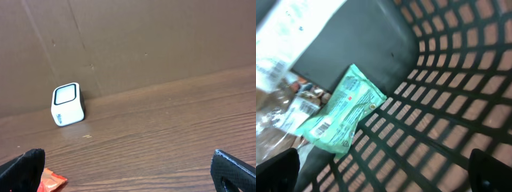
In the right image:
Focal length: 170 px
Operator: i need the depth for the green barcoded packet seen at (345, 109)
Tell me briefly.
Robot: That's 25.7 cm.
Operator: How far is the spot at pixel (489, 145) from where the picture was taken? Tell me briefly.
Robot: 15.1 cm or so.
Operator: How far does the spot at pixel (453, 16) lie from the point of view of this shot? Tell me briefly.
Robot: It's 22.9 cm away.
Operator: what is the distance from camera to the spot at pixel (368, 115) minus the distance to the spot at pixel (261, 124)
Tell me briefly.
Robot: By about 7.4 cm.
Operator: More than 40 cm between the camera and the spot at pixel (364, 148)?
Robot: no
Operator: distance from the spot at pixel (364, 148) to the green barcoded packet seen at (345, 109)? Tell me briefly.
Robot: Close to 6.4 cm.
Operator: How far does the spot at pixel (370, 133) lie from the point of view of this shot? Tell me briefly.
Robot: The depth is 25.9 cm.
Operator: How far into the scene is the spot at pixel (357, 11), counting from the camera? Tell me briefly.
Robot: It's 27.9 cm away.
